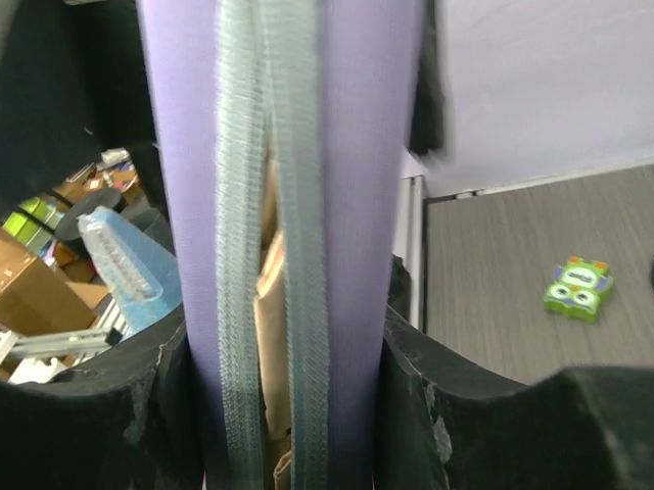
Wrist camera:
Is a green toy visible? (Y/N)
Y.
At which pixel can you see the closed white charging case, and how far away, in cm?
Not visible.
